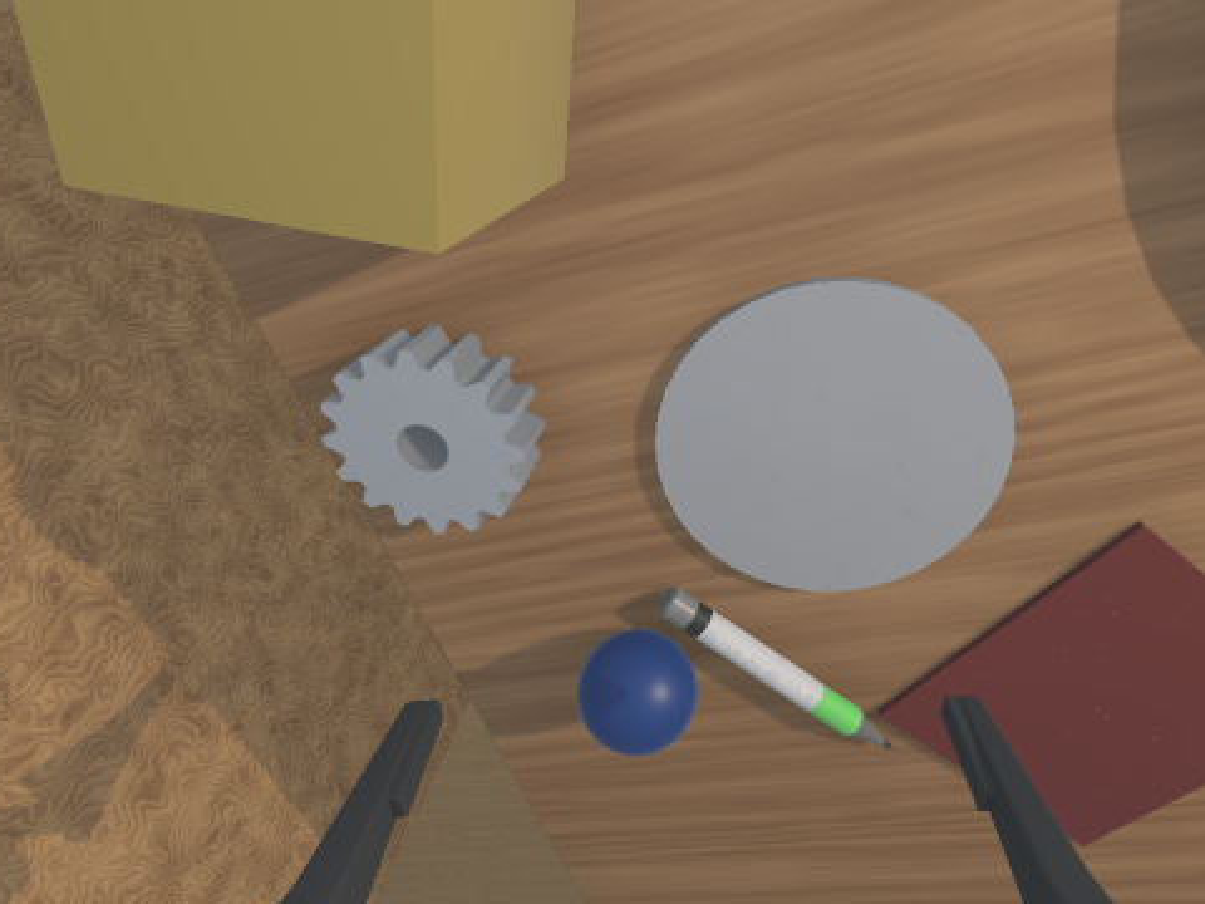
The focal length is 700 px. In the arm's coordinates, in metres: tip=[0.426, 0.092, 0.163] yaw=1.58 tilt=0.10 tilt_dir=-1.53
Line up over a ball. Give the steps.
Ball: pixel (636, 691)
Where the gripper would land: (716, 499)
Error right in the picture ~ -0.022 m
Error up in the picture ~ -0.052 m
Picture right, in the arm's axes = (cos(yaw), sin(yaw)) = (cos(1.58), sin(1.58)) = (-0.009, 1.000)
Picture up, in the arm's axes = (-sin(yaw), cos(yaw)) = (-1.000, -0.009)
Move = error right * picture right + error up * picture up = -0.022 * (-0.009, 1.000) + (-0.052) * (-1.000, -0.009) = (0.052, -0.022) m
Goal = tip + move = (0.426, 0.092) + (0.052, -0.022) = (0.478, 0.070) m
Length of the move = sqrt(0.052**2 + (-0.022)**2) = 0.056 m
Lined up before moving (within 0.02 m)? 0.056 >= 0.02, so no
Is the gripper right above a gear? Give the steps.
Gear: pixel (445, 403)
Where the gripper would land: (716, 499)
Error right in the picture ~ -0.072 m
Error up in the picture ~ 0.037 m
Picture right, in the arm's axes = (cos(yaw), sin(yaw)) = (cos(1.58), sin(1.58)) = (-0.009, 1.000)
Picture up, in the arm's axes = (-sin(yaw), cos(yaw)) = (-1.000, -0.009)
Move = error right * picture right + error up * picture up = -0.072 * (-0.009, 1.000) + 0.037 * (-1.000, -0.009) = (-0.036, -0.072) m
Goal = tip + move = (0.426, 0.092) + (-0.036, -0.072) = (0.390, 0.020) m
Length of the move = sqrt((-0.036)**2 + (-0.072)**2) = 0.080 m
Lined up (within 0.02 m)? 0.080 >= 0.02, so no
